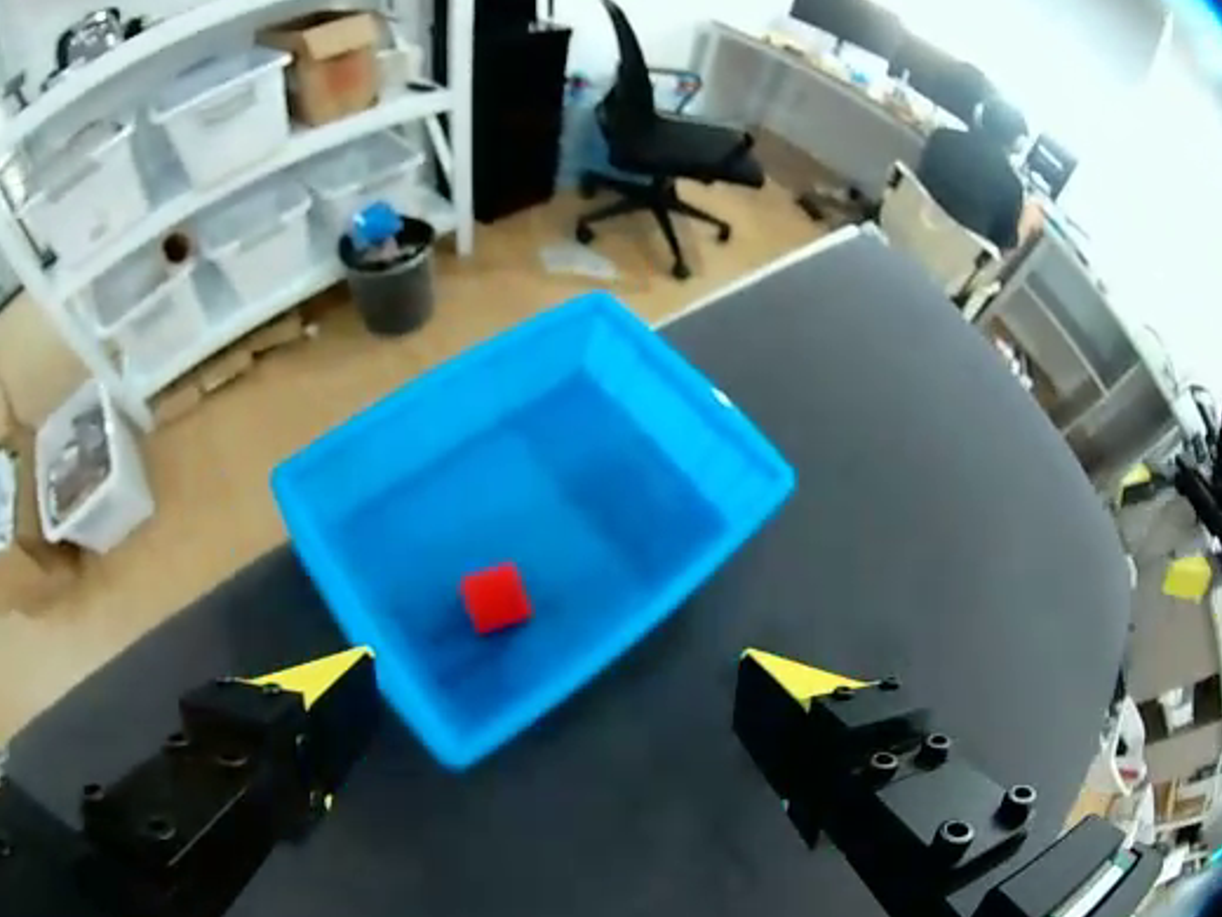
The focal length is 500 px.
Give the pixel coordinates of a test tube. I can't answer that: there isn't a test tube in the photo.
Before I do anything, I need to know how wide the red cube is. Around 31mm.
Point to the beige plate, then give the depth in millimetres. I'd need a view that shows the beige plate, and this one doesn't.
